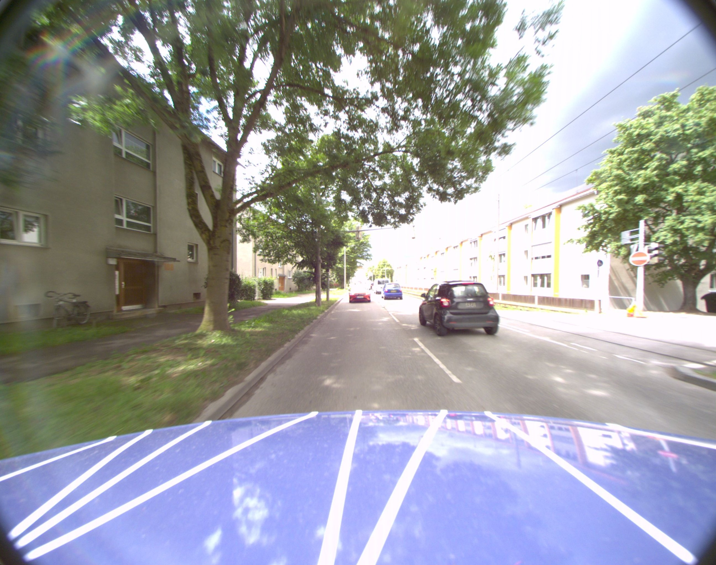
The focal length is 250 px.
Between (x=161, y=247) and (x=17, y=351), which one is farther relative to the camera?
(x=161, y=247)

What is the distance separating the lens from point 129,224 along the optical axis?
401 inches

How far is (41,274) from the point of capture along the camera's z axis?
7.45 metres

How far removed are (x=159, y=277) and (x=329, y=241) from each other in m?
8.32

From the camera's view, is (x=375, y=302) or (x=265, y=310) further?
(x=375, y=302)

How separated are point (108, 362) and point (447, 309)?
7.13 meters

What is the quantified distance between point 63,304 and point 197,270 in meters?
5.96

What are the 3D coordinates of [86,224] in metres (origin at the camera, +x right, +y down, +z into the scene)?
(-9.28, -2.05, 8.54)

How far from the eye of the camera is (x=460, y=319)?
635 centimetres

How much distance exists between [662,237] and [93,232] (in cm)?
2433

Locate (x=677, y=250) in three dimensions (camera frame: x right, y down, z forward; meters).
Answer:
(15.19, -1.68, 11.99)

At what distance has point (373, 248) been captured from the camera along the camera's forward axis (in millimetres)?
54683

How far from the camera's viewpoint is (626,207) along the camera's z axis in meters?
13.1

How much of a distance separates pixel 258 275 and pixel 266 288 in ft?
17.2

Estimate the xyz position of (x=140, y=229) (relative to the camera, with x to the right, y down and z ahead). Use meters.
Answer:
(-9.80, -2.51, 11.24)

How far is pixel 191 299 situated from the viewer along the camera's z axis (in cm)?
1318

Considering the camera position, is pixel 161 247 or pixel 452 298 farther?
pixel 161 247

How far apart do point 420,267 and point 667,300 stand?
174 ft

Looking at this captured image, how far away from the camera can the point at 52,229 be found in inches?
301

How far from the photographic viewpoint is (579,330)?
8.09 metres

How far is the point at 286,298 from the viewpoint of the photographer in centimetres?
2589

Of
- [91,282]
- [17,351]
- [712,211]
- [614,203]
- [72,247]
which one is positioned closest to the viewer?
[17,351]

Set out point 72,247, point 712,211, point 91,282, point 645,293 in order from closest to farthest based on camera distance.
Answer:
point 72,247
point 91,282
point 712,211
point 645,293
